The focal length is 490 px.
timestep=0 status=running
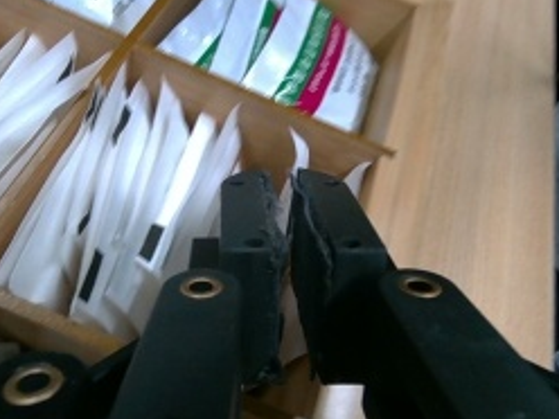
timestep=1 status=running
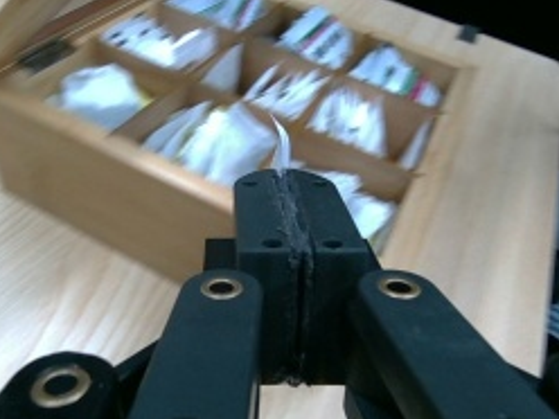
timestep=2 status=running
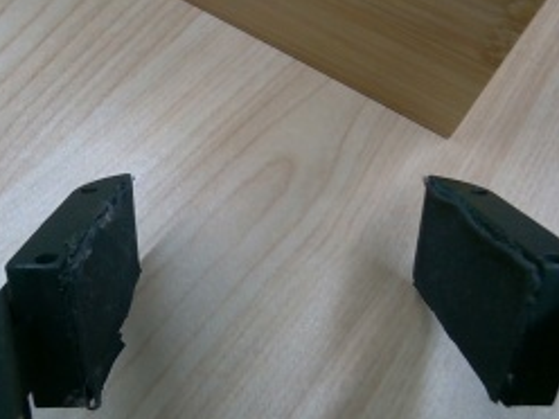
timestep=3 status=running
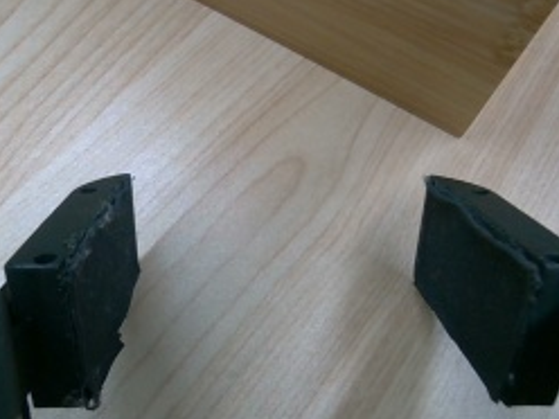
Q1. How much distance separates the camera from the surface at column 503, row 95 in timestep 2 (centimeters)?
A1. It's 13.9 cm away.

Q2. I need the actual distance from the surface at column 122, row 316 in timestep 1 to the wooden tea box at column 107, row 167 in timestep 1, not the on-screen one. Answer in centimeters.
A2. Roughly 7.7 cm in a straight line.

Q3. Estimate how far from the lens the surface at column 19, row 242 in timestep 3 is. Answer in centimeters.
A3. Somewhere near 10.3 cm.

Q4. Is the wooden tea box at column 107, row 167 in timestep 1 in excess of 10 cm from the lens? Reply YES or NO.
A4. YES.

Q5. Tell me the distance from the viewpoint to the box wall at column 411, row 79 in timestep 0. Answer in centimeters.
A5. I'd estimate 14.5 cm.

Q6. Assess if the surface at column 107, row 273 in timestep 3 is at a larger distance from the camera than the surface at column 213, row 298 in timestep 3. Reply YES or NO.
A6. NO.

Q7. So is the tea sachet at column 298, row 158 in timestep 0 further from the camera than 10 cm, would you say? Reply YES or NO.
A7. YES.

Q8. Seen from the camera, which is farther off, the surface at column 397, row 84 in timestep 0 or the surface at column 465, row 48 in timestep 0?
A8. The farther one is the surface at column 465, row 48 in timestep 0.

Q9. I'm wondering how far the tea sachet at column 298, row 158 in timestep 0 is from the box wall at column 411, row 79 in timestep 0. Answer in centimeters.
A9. Roughly 4.5 cm.

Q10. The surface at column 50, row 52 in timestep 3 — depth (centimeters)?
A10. Somewhere near 12.9 cm.

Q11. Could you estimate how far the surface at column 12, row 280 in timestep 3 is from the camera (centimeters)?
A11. It's 6.3 cm away.

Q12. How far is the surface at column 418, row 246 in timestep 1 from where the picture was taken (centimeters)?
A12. Roughly 22.3 cm.

